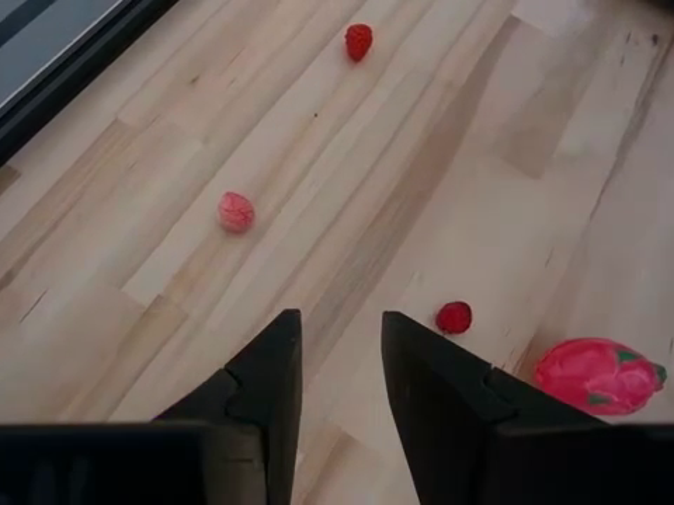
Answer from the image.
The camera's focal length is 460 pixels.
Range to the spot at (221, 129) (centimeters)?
35.1 cm from the camera.
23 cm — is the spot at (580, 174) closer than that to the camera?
no
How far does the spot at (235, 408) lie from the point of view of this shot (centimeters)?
It's roughly 6.1 cm from the lens.
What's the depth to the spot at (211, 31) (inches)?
The spot at (211, 31) sits about 15.1 in away.
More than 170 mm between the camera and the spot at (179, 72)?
yes
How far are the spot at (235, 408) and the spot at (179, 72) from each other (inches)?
Roughly 14.5 in.
